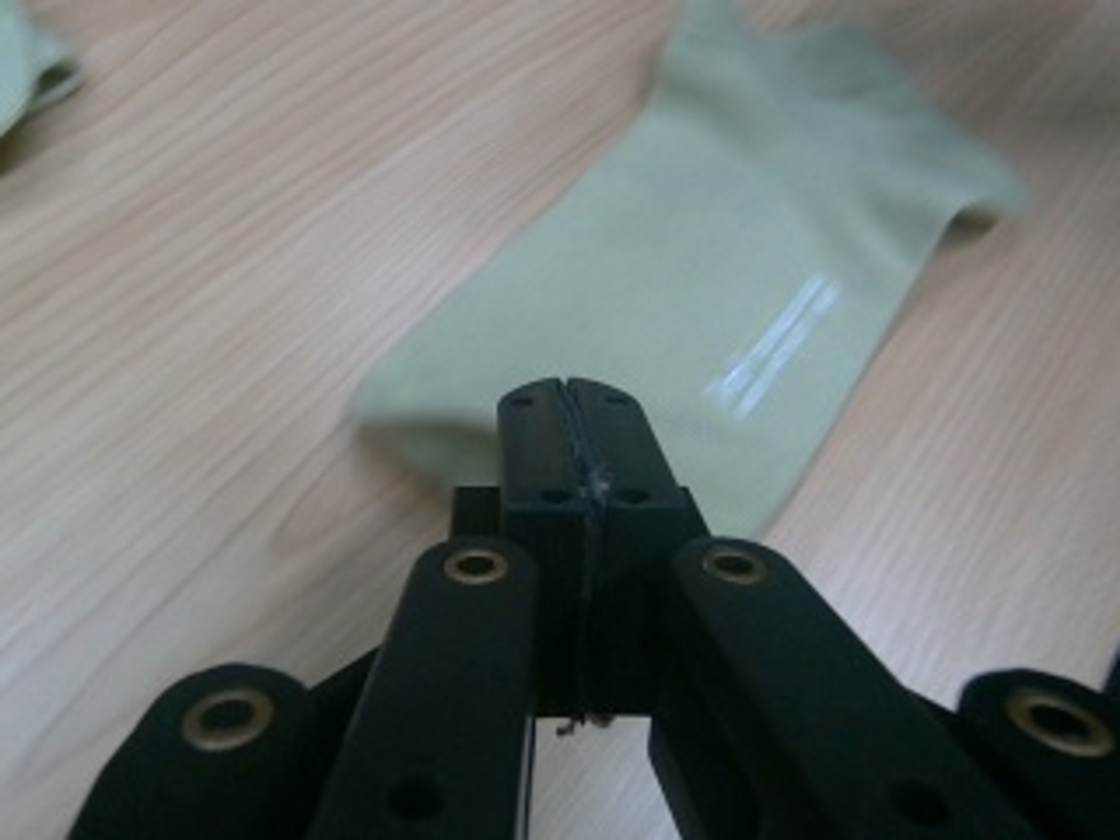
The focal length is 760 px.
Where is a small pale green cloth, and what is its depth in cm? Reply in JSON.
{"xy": [705, 285], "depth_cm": 17.1}
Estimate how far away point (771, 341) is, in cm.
16.5
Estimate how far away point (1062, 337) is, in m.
0.18
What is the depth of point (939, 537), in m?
0.15
